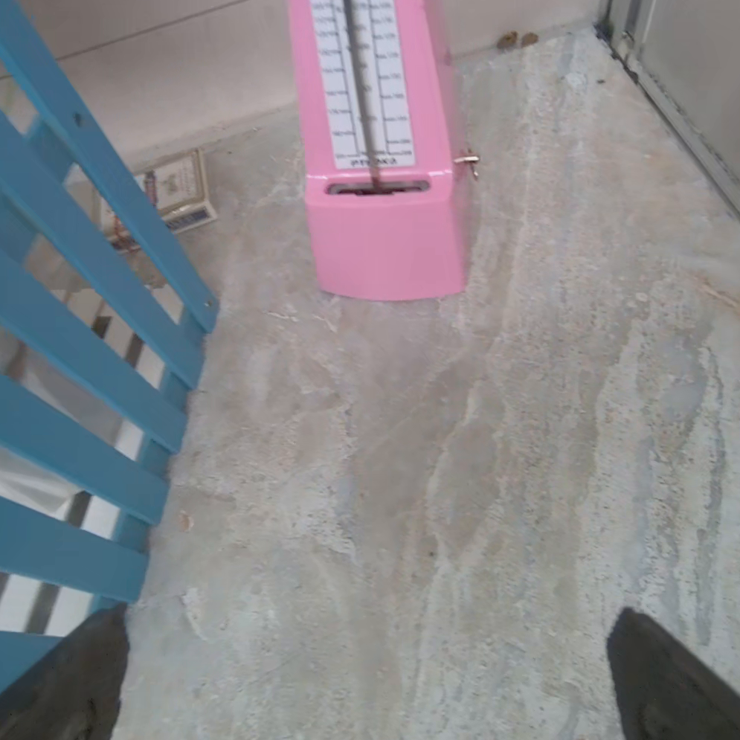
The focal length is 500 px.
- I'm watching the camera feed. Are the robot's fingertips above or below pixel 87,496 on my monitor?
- In the shot, the robot's fingertips are below pixel 87,496.
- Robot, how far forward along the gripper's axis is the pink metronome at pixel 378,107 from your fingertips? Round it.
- 0.19 metres ahead.
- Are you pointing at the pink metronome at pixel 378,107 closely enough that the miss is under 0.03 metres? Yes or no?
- no
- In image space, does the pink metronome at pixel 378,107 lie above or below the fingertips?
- The pink metronome at pixel 378,107 appears above the fingertips in the photo.
